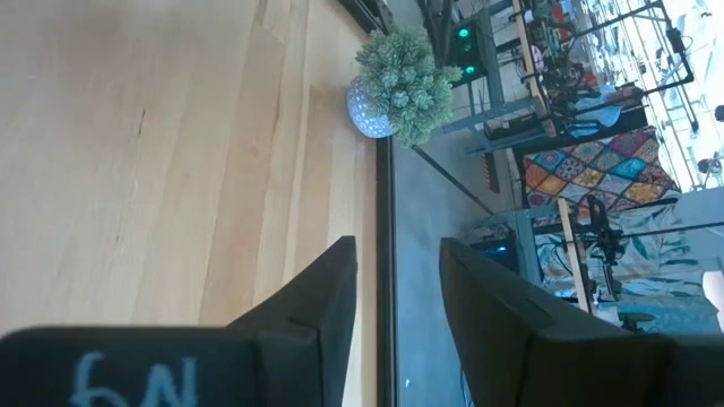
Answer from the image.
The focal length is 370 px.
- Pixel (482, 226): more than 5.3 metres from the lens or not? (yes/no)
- no
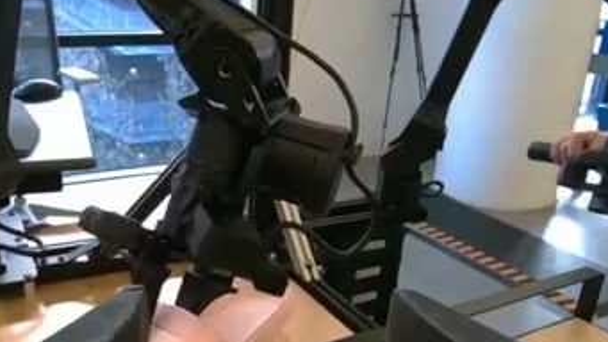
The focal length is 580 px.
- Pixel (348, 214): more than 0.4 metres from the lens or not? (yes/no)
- yes
